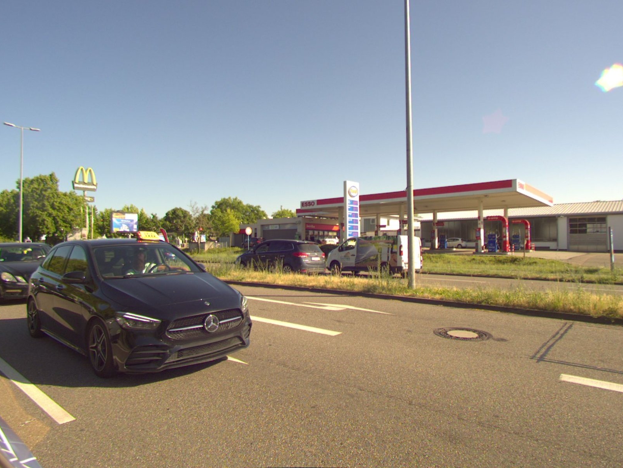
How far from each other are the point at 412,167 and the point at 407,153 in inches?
15.2

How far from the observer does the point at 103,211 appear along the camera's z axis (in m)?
77.6

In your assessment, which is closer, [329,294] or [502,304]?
[502,304]

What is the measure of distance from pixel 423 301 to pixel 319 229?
49.2 meters

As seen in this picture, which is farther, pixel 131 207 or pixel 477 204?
pixel 131 207

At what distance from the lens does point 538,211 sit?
52.9m

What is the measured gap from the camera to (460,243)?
5390 cm

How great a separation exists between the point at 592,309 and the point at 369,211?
41.9m

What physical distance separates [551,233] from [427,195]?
79.6 ft

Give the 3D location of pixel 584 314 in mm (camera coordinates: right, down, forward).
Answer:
(4864, 1390, 7020)

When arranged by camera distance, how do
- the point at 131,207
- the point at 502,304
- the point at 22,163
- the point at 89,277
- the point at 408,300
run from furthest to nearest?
the point at 131,207, the point at 22,163, the point at 408,300, the point at 502,304, the point at 89,277

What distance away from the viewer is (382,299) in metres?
9.49

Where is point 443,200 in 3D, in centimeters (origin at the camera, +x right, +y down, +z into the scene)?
(1272, -314, 3764)

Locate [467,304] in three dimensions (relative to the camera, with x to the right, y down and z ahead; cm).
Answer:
(332, 144, 831)

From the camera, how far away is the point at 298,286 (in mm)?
11403

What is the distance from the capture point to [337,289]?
34.9 ft

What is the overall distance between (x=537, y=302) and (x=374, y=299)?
341cm

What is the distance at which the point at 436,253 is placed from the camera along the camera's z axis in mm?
17155

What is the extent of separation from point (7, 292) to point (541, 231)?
181 ft

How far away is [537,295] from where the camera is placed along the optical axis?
783 centimetres

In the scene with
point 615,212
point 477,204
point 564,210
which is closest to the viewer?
point 477,204

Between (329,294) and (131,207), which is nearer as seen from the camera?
(329,294)

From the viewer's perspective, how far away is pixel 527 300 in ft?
25.7
